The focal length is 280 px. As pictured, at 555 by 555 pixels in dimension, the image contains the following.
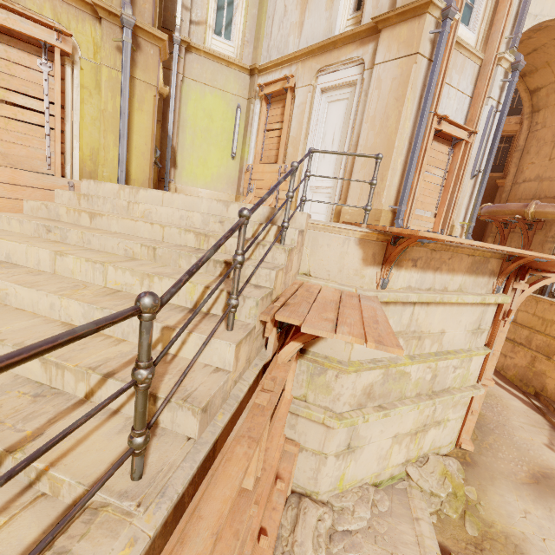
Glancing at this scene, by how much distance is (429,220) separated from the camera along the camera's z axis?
761cm

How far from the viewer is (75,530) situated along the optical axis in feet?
3.96

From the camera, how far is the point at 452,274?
16.9 feet

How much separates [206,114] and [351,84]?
470cm

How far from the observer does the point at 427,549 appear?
183 inches

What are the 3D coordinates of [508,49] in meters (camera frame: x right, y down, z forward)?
(5.94, -5.85, 7.13)

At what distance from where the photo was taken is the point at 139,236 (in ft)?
12.5

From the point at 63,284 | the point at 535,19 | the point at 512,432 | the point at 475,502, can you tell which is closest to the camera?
the point at 63,284

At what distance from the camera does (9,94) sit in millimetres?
4695

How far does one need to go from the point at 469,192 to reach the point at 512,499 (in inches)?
287

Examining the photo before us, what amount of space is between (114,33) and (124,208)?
3578 millimetres

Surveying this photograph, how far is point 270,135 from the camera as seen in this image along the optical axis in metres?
9.29

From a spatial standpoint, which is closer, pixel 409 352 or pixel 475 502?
pixel 409 352

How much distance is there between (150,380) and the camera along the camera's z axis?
51.3 inches

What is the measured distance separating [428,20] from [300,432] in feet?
28.1

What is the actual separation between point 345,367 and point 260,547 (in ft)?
8.15

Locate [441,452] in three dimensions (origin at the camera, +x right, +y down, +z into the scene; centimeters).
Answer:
(391, 416, 661)

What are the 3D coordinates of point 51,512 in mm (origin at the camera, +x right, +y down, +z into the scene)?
(-1100, 1142, 1352)

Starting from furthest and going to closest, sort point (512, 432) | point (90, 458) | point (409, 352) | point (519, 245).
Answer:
point (519, 245) → point (512, 432) → point (409, 352) → point (90, 458)

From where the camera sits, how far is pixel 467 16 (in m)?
7.00

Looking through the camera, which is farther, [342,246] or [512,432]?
[512,432]

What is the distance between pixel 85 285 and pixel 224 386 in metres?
1.91
